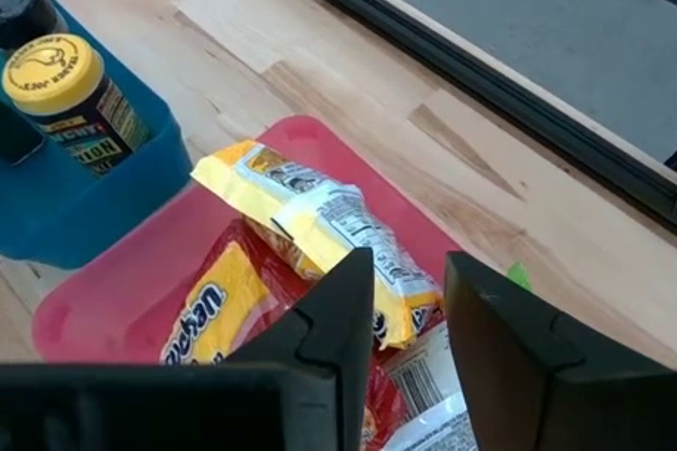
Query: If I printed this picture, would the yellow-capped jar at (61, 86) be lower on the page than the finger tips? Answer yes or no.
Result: No.
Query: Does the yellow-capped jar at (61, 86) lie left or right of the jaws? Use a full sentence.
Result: The lateral correction needed for the yellow-capped jar at (61, 86) is to the left.
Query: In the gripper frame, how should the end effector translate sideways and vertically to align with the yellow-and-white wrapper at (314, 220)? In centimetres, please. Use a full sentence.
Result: The alignment correction needed for the yellow-and-white wrapper at (314, 220) in the end effector's frame is 3.2 centimetres to the left and 2.5 centimetres down.
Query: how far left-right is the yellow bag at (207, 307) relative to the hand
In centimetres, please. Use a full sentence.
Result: Measured sideways from the fingers, the position of the yellow bag at (207, 307) is 8.3 centimetres to the left.
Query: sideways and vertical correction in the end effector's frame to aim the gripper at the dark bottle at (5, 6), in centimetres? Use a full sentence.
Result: To center the dark bottle at (5, 6) on the tool axis, the gripper moves 22.8 centimetres to the left and 5.8 centimetres up.
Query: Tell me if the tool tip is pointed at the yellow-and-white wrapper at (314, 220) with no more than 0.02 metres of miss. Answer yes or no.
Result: no
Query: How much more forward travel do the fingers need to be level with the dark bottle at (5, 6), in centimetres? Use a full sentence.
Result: The remaining forward travel before the fingers are even with the dark bottle at (5, 6) is 20.8 centimetres.
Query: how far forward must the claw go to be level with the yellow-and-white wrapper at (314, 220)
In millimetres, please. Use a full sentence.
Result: Moving straight along its axis, the tool tip reaches the level of the yellow-and-white wrapper at (314, 220) after 84 millimetres.
